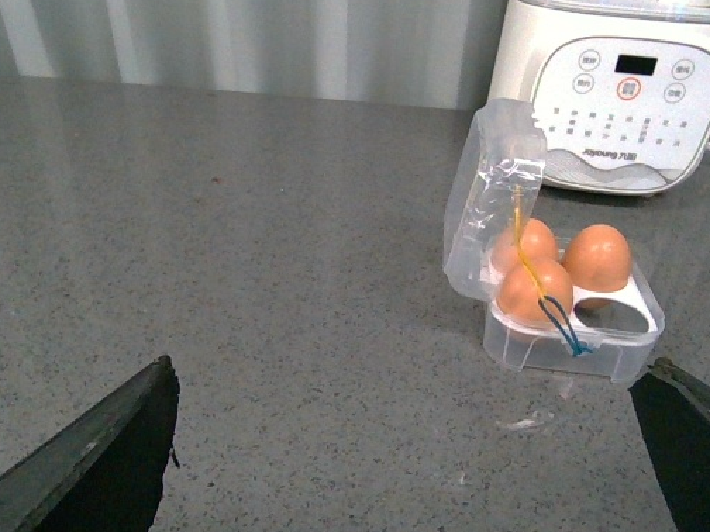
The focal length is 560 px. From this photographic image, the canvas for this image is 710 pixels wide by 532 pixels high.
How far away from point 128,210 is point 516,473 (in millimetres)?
367

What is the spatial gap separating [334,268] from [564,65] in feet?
0.857

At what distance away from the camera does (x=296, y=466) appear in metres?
0.266

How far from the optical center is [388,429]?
0.943 feet

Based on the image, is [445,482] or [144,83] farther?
[144,83]

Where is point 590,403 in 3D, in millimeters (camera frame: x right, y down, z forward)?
(131, 76, 311)

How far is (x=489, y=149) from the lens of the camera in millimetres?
280

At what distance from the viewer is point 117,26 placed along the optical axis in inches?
29.64

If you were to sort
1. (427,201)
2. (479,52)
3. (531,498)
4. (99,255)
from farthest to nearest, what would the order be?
(479,52) → (427,201) → (99,255) → (531,498)

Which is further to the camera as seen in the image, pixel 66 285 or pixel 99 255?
pixel 99 255

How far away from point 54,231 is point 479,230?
1.081 ft

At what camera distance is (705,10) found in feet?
1.509

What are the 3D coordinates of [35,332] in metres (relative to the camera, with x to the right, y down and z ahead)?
(-0.192, 0.040, 0.337)

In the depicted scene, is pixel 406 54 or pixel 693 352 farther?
pixel 406 54

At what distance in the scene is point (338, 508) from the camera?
24.8cm

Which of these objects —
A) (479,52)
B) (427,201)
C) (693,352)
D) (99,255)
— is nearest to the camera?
(693,352)

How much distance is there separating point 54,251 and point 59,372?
138 millimetres

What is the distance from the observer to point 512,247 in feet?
1.079

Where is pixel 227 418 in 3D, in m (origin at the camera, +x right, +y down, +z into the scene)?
(-0.065, 0.078, 0.289)

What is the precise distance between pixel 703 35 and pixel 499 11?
30.3 cm

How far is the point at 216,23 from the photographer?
74.1 centimetres

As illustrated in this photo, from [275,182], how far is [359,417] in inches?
11.93

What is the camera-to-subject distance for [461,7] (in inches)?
27.67
